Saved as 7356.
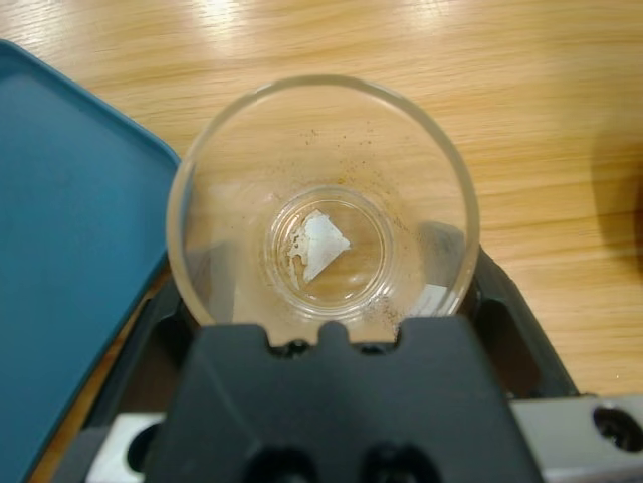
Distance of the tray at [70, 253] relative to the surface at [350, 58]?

About 17.5 centimeters, straight-line.

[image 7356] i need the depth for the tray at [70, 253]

Roughly 15.2 centimeters.

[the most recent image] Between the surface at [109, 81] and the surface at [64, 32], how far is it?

Best guess: 4.4 centimeters.

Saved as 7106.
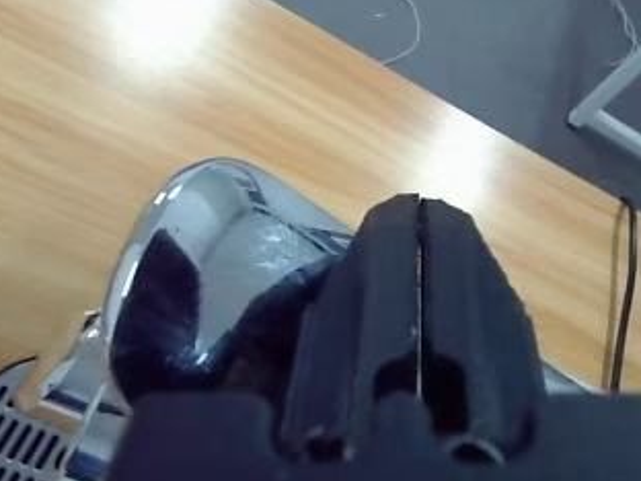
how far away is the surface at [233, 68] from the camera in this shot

I'd estimate 45.2 centimeters.

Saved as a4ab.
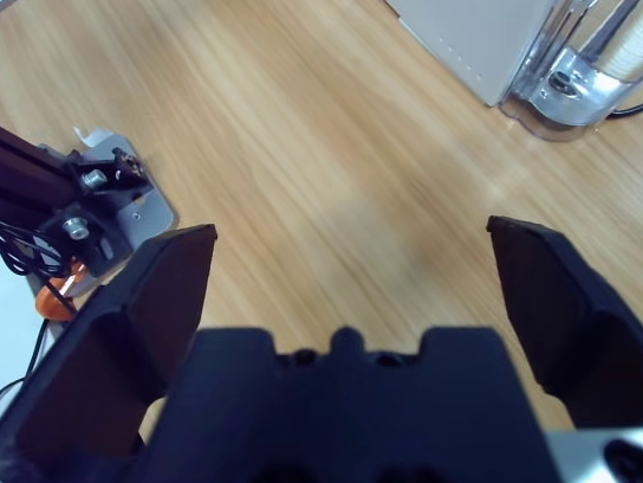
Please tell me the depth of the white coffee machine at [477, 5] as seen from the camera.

23.6 centimeters.

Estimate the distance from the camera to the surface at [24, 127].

About 35.8 centimeters.

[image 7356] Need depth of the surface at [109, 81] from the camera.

15.6 centimeters, roughly.

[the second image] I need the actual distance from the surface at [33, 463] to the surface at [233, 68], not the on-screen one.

Looks like 28.7 centimeters.

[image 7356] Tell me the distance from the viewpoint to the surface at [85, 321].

The depth is 15.0 centimeters.

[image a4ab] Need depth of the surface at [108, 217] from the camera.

29.6 centimeters from the camera.

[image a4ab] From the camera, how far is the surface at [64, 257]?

Its depth is about 28.1 centimeters.

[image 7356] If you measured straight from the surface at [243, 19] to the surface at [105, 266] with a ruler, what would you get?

Close to 14.7 centimeters.

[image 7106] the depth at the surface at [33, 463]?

I'd say 27.8 centimeters.

